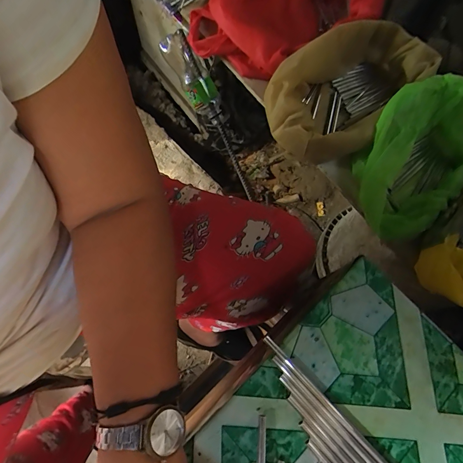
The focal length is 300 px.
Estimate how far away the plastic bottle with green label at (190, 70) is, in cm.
57.6
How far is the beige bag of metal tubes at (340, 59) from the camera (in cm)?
48.8
